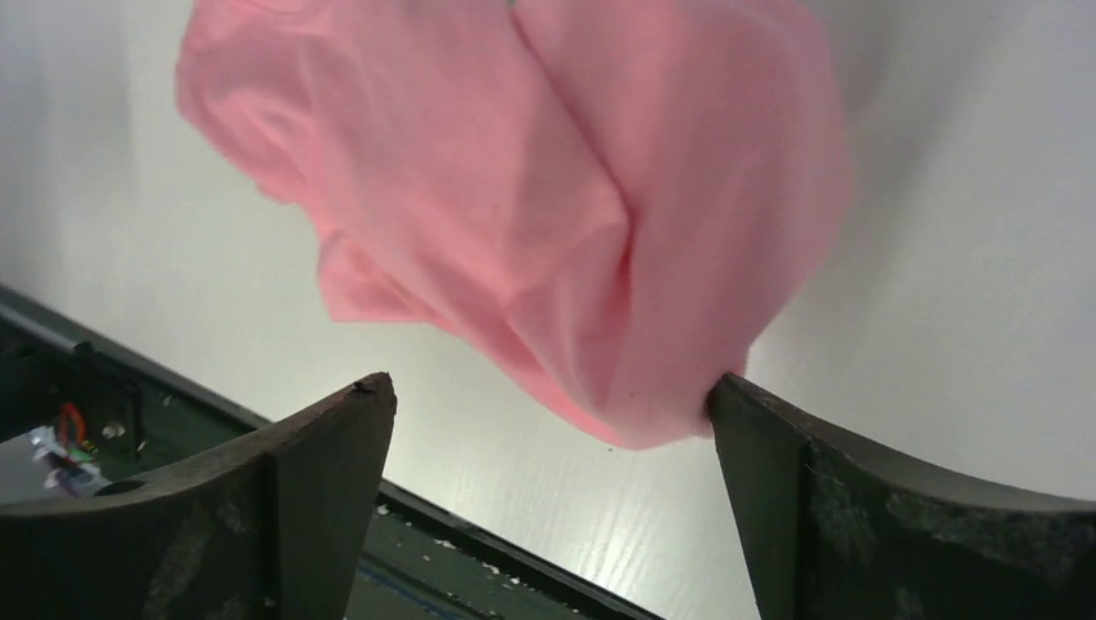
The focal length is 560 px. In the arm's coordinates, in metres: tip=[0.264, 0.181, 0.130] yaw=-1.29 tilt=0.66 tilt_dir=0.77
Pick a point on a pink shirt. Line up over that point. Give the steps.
Pink shirt: pixel (561, 167)
Spot straight below the gripper: (645, 279)
Error right in the image ≈ -0.021 m
Error up in the image ≈ 0.053 m
Image right, in the arm's axes = (cos(yaw), sin(yaw)) = (cos(-1.29), sin(-1.29)) = (0.277, -0.961)
Image up, in the arm's axes = (-sin(yaw), cos(yaw)) = (0.961, 0.277)
Move = error right × image right + error up × image up = -0.021 × (0.277, -0.961) + 0.053 × (0.961, 0.277) = (0.045, 0.035) m
New position = tip + move = (0.264, 0.181) + (0.045, 0.035) = (0.309, 0.216) m
Distance to move = √(0.045² + 0.035²) = 0.057 m
Lined up to begin with (within 0.02 m)? 0.057 ≥ 0.02, so no
